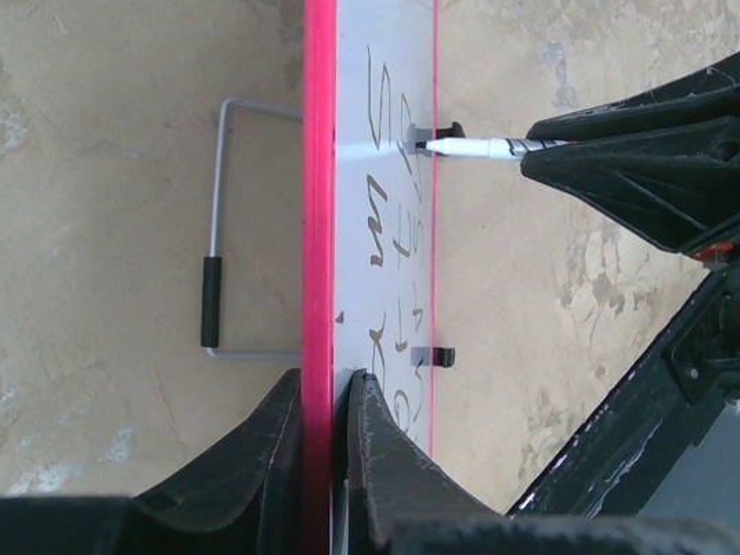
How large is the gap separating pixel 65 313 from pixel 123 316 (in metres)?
0.029

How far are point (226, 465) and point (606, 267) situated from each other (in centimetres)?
50.8

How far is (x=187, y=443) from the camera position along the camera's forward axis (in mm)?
345

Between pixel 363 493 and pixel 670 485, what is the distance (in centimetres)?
61.0

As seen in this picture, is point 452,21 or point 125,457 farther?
point 452,21

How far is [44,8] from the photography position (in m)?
0.304

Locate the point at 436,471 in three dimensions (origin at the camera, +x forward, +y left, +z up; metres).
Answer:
(0.087, -0.010, -0.028)

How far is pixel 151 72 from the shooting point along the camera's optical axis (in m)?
0.332

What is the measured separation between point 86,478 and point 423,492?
299 millimetres

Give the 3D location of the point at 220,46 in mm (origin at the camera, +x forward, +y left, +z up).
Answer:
(351, 89, 137)

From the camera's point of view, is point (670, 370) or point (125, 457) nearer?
point (125, 457)

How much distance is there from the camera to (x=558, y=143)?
261 millimetres

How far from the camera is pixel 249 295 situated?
363 mm

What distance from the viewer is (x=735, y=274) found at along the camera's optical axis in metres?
0.621

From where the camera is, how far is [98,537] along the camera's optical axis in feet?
0.106

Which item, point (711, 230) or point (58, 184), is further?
point (58, 184)

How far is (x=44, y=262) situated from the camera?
1.004 ft

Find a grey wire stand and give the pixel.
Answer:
(215,240)
